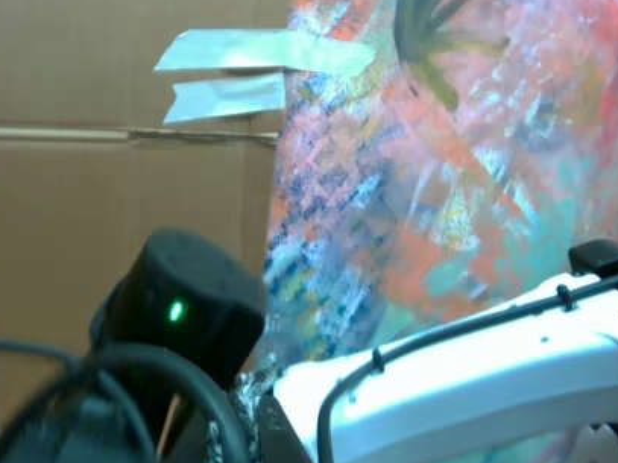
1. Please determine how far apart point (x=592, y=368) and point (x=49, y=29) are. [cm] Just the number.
62.1
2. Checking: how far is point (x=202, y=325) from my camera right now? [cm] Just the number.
20.8
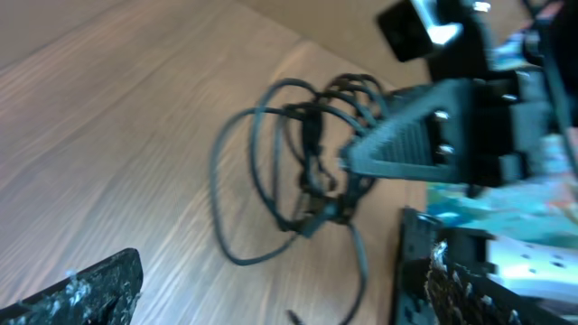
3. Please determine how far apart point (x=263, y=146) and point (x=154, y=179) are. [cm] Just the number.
20.2
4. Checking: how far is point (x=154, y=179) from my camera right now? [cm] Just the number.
46.1
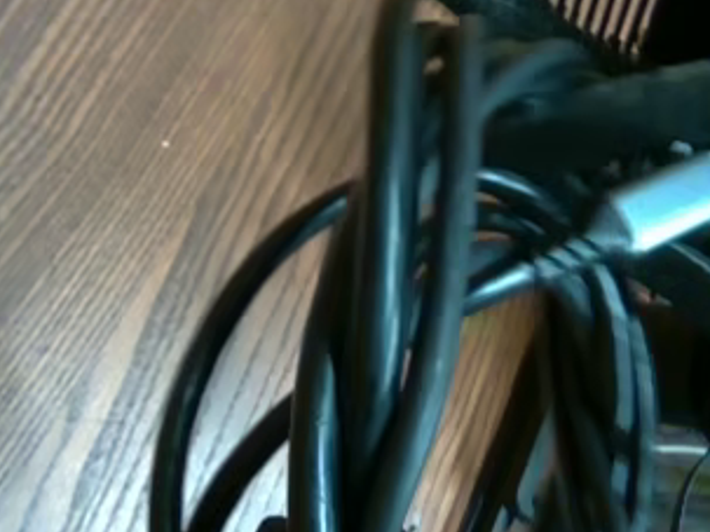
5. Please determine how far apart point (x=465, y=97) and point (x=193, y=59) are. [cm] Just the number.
20.5
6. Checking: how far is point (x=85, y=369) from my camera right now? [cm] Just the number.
25.0
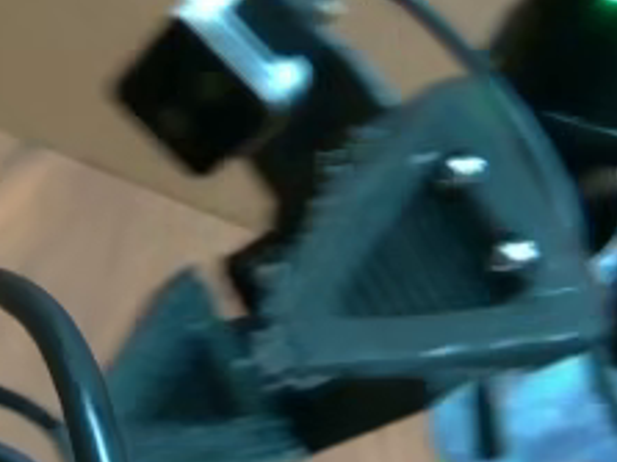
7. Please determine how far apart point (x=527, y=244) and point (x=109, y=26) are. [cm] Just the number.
64.5
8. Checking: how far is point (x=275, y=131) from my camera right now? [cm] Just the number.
25.4
